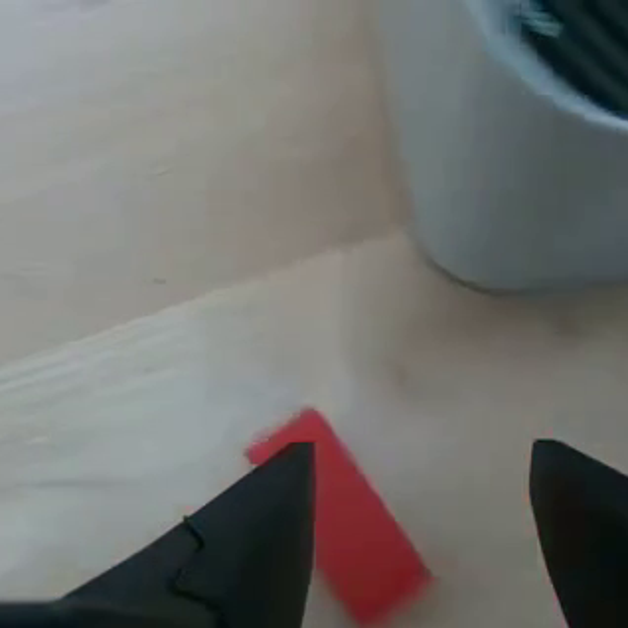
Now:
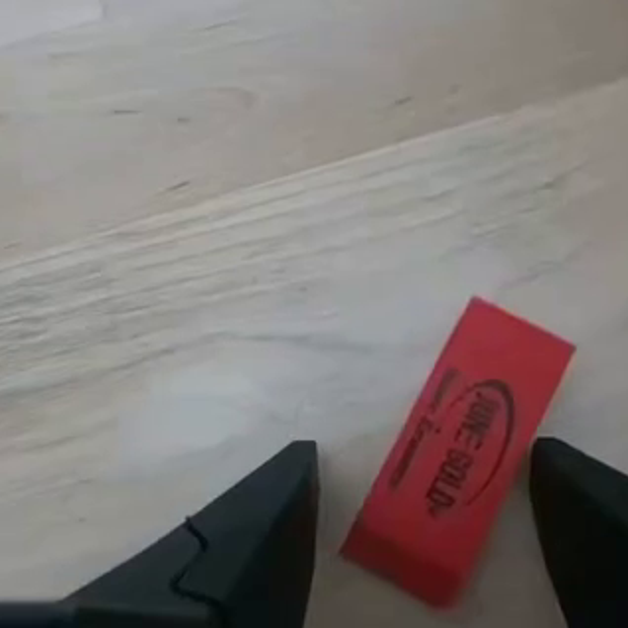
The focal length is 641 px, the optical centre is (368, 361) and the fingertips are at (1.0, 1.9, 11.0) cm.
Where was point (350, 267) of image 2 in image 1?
[120, 416]
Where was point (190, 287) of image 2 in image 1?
out of view
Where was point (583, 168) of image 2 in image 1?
[298, 325]
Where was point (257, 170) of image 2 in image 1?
[32, 342]
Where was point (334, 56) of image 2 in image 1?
[96, 244]
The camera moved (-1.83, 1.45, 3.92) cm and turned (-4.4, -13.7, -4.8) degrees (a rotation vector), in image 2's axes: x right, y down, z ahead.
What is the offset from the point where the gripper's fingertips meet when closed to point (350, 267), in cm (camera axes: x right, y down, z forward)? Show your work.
Match in image 1: (120, 416)
Lens distortion: small
Without the rotation = (120, 416) rotated by (4.4, 13.7, 4.8) degrees = (283, 351)
Shift in y = 351 - 267 = 84 px
Pixels from centre = 351 - 361 = -10 px
Depth = (focal length * move down - pixels from centre * move ahead) / shift = (641 * 1.45 - (-10) * 3.92) / 84 = (929.45 - (-39.2)) / 84 = 968.65 / 84 = 11.5 cm
Right of the camera = (x - centre x) * depth / focal length = (350 - 368) * 11.5 / 641 = -0.3 cm
Down from the camera = (y - centre y) * depth / focal length = (267 - 361) * 11.5 / 641 = -1.7 cm
Offset = (right, down, depth) - fingertips = (-0.3, -1.7, 11.5) - (1.0, 1.9, 11.0) = (-1.3, -3.6, 0.5) cm
Between the fingers? no
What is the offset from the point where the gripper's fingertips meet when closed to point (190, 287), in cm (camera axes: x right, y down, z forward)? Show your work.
Match in image 1: out of view, so can't triangulate
Estimated depth: about 11.6 cm
Right of the camera = (x - centre x) * depth / focal length = (190 - 368) * 11.6 / 641 = -3.2 cm
Down from the camera = (y - centre y) * depth / focal length = (287 - 361) * 11.6 / 641 = -1.3 cm
Offset = (right, down, depth) - fingertips = (-3.2, -1.3, 11.6) - (1.0, 1.9, 11.0) = (-4.2, -3.2, 0.6) cm
Between the fingers? no
